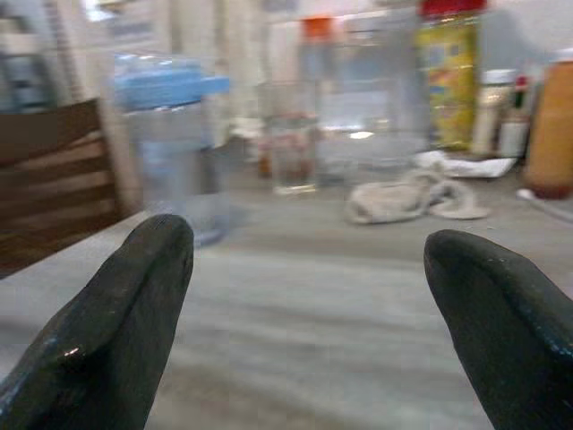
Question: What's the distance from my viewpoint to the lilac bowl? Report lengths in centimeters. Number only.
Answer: not in the image

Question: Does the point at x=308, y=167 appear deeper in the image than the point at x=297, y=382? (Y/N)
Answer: Y

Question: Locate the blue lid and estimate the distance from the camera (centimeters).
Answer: x=161, y=87, 32.3 cm

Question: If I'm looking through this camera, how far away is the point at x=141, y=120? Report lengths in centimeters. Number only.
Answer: 32.9

